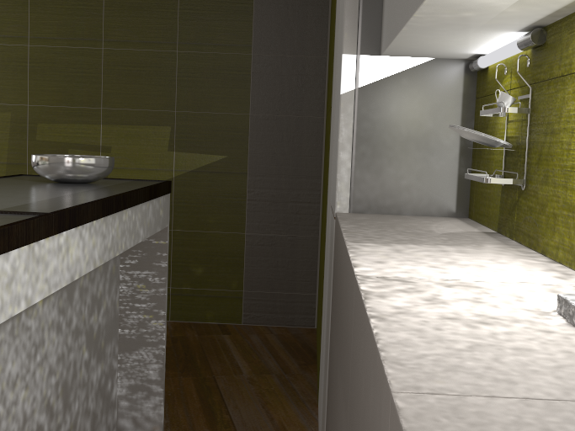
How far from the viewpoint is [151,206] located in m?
2.87

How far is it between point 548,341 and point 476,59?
1606 millimetres

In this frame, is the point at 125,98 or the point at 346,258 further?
the point at 125,98

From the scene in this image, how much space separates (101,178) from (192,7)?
261cm

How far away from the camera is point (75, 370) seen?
2692mm

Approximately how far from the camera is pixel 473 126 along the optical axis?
8.42 ft

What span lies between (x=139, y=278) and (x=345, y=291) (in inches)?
68.4

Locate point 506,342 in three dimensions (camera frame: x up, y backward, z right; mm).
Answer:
(-162, -953, 279)

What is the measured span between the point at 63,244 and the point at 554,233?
46.3 inches

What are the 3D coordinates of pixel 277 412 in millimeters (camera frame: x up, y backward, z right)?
(-963, -3677, -49)

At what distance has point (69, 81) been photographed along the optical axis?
523cm

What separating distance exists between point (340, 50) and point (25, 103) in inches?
128

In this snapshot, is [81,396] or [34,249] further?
[81,396]

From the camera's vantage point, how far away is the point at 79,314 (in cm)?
271

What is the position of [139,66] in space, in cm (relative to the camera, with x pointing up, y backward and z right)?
(104, -520, -103)

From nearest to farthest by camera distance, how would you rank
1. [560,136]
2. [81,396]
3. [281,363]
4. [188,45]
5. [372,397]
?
[372,397] → [560,136] → [81,396] → [281,363] → [188,45]

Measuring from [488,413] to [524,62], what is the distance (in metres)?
1.47

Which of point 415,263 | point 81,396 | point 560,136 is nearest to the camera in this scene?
point 415,263

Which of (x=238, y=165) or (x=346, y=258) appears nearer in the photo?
(x=346, y=258)

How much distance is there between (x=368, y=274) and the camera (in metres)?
1.41

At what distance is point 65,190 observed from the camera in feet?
8.26

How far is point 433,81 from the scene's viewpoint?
2557 mm

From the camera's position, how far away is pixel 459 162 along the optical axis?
258 centimetres
